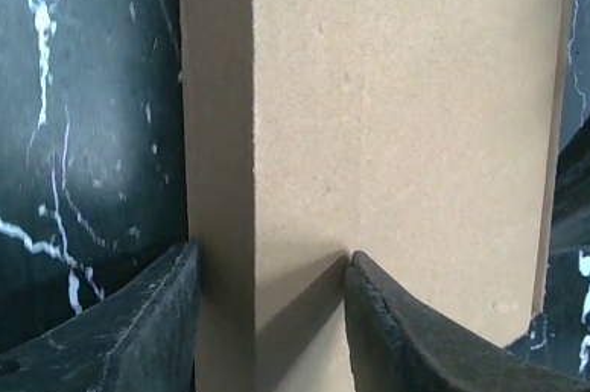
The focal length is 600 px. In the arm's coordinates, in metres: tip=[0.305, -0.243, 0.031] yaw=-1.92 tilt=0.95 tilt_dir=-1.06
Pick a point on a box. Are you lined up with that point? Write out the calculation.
Box: pixel (379, 48)
Spot straight below the gripper: (269, 263)
Gap right in the picture ≈ 0.022 m
Gap up in the picture ≈ 0.053 m
Picture right, in the arm's axes = (cos(yaw), sin(yaw)) = (cos(-1.92), sin(-1.92)) = (-0.342, -0.940)
Picture up, in the arm's axes = (-sin(yaw), cos(yaw)) = (0.940, -0.342)
Move = gap right × picture right + gap up × picture up = 0.022 × (-0.342, -0.940) + 0.053 × (0.940, -0.342) = (0.042, -0.039) m
New position = tip + move = (0.305, -0.243) + (0.042, -0.039) = (0.347, -0.282) m
Length of the move = √(0.042² + (-0.039)²) = 0.057 m
Lined up (within 0.02 m)? 0.057 ≥ 0.02, so no
